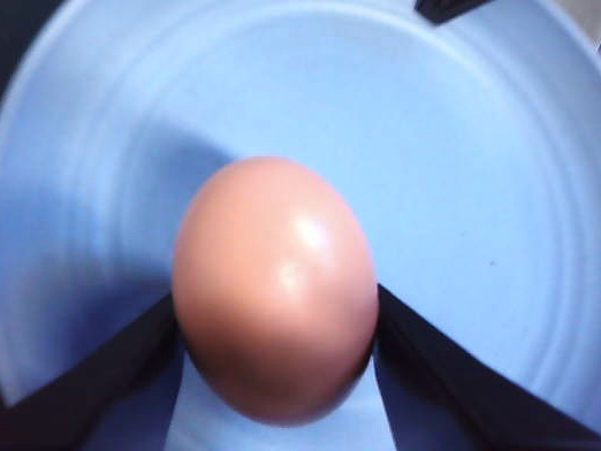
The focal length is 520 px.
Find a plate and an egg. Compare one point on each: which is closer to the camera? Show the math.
Plate: pixel (253, 30), depth ≈ 18.7 cm
Egg: pixel (274, 289), depth ≈ 9.7 cm
Comparison: 9.7 < 18.7
Closer to the camera: egg
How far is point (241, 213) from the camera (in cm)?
10.3
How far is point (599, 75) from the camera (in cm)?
19.0
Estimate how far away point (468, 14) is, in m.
0.198
